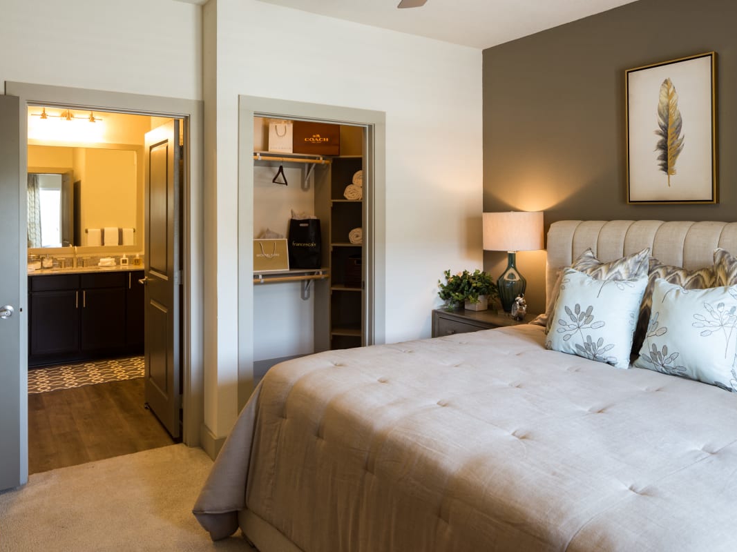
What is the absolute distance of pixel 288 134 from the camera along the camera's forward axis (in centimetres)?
455

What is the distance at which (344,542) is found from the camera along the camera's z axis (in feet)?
6.00

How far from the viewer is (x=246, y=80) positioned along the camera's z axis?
3.36 metres

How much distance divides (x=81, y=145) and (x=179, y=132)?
2.77 m

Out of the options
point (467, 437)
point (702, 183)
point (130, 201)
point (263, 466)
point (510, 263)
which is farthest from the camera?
point (130, 201)

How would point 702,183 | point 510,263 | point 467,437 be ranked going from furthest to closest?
point 510,263 > point 702,183 > point 467,437

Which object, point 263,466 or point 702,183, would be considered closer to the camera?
point 263,466

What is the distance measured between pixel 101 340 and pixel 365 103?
3544 millimetres

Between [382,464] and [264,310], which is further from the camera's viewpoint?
[264,310]

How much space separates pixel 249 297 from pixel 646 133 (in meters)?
2.45

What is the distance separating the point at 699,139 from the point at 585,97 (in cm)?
79

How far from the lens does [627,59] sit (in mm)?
3496

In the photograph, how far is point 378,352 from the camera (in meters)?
2.64

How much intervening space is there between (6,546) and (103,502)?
0.47 meters

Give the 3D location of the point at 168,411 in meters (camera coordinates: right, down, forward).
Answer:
(-1.28, 0.87, 3.77)

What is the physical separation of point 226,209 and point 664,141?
2472mm

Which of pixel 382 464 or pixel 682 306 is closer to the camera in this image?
pixel 382 464

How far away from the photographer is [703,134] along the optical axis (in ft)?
10.4

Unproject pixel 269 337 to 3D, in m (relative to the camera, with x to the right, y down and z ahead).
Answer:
(-0.82, 0.51, 4.90)

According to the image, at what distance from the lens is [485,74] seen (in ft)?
14.5

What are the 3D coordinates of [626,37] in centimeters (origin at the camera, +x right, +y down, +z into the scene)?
(150, -139, 349)

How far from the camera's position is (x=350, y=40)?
12.3 ft

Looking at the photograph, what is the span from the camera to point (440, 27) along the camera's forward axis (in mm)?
3887
